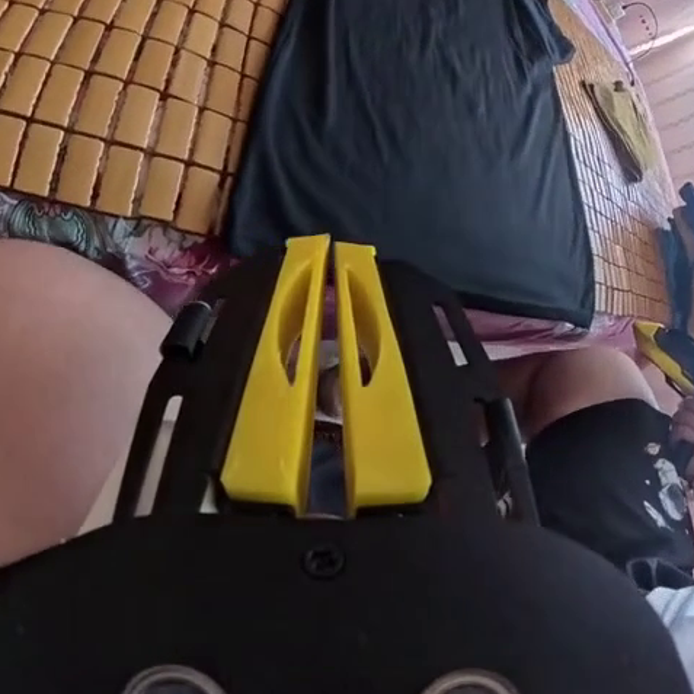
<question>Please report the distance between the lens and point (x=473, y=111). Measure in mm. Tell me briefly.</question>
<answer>I'd estimate 372mm.</answer>
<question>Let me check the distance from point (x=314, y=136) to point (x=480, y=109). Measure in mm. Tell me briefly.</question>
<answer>239mm or so.</answer>
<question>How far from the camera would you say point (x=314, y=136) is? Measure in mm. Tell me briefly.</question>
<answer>It's 256mm away.</answer>
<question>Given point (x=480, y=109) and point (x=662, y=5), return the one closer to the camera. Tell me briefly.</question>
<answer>Point (x=480, y=109) is closer.</answer>
